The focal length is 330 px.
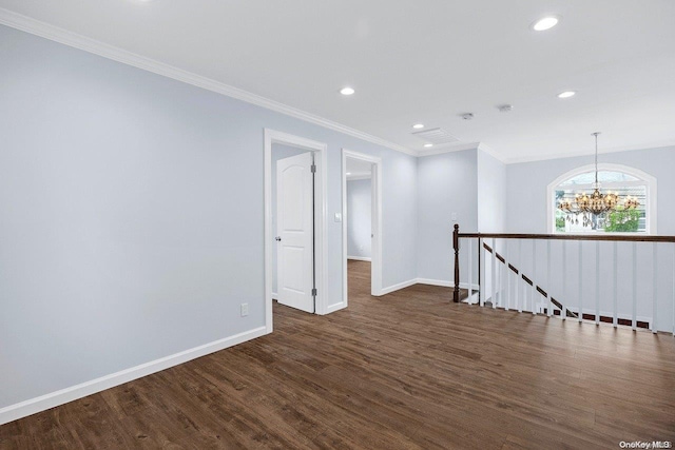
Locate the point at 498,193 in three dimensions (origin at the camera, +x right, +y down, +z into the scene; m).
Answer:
(3.19, -0.63, 6.46)

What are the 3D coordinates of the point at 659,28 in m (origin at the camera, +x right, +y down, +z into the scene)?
(2.16, -1.31, 2.18)

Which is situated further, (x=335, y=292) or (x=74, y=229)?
(x=335, y=292)

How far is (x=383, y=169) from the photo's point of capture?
5199 millimetres

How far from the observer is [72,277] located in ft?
7.34

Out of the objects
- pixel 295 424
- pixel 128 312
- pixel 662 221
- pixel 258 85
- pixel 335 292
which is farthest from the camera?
pixel 662 221

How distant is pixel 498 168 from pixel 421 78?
4.31 meters

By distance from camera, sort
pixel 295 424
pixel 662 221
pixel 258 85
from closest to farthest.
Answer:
pixel 295 424 → pixel 258 85 → pixel 662 221

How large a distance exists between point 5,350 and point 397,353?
109 inches

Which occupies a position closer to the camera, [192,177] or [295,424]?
[295,424]

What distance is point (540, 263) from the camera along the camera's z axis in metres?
6.67

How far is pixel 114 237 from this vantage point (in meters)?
2.42

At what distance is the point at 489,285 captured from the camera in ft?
18.7

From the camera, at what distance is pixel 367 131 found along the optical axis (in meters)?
4.62

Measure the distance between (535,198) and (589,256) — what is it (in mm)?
1444

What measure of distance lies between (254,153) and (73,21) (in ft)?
5.33

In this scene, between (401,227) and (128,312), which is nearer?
(128,312)

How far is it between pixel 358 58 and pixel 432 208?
3.78 metres

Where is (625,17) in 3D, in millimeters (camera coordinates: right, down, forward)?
(1819, -1310, 2055)

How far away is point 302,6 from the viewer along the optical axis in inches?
76.7

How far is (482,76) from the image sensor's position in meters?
2.89

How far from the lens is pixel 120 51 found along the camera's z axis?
2.43m

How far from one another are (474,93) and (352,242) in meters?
7.09
